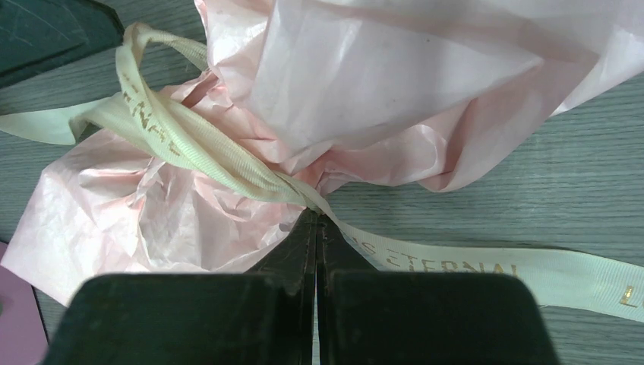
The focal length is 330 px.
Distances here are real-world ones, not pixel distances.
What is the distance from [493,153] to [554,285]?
0.265 feet

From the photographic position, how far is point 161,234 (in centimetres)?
14.8

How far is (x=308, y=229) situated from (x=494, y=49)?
7.9 cm

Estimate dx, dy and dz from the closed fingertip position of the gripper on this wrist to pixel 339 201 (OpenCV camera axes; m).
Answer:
(0.011, -0.007, 0.024)

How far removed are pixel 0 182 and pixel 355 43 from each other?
1.032 feet

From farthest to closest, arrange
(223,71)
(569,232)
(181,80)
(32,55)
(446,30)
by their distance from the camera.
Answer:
(181,80) → (569,232) → (32,55) → (223,71) → (446,30)

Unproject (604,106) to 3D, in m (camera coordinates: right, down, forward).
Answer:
(0.113, -0.031, 0.131)

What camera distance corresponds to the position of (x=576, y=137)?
0.446 ft

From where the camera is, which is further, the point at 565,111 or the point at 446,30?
the point at 565,111

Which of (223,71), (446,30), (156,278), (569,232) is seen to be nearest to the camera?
(156,278)

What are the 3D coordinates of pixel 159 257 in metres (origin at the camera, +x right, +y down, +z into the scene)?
(-0.076, 0.034, 0.151)

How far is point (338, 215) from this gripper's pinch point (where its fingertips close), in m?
0.028

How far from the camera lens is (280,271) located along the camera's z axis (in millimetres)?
83

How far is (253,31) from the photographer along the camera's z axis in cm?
9.6

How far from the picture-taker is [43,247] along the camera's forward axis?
18.4 cm

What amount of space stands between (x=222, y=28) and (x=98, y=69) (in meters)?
0.152

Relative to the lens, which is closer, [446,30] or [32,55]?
[446,30]

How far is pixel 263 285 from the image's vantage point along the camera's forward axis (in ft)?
0.116

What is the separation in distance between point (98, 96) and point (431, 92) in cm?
21.1

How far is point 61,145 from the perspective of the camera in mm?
226

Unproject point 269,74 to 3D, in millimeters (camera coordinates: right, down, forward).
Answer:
(-15, -30, 91)

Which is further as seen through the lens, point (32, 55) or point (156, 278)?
point (32, 55)

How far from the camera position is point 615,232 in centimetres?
13.9

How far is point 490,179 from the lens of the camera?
0.491ft

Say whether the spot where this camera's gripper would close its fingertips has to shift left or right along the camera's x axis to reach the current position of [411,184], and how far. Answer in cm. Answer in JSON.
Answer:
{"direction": "right", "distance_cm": 4.6}

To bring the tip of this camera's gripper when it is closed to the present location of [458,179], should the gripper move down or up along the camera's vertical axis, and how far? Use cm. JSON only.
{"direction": "up", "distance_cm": 1.9}
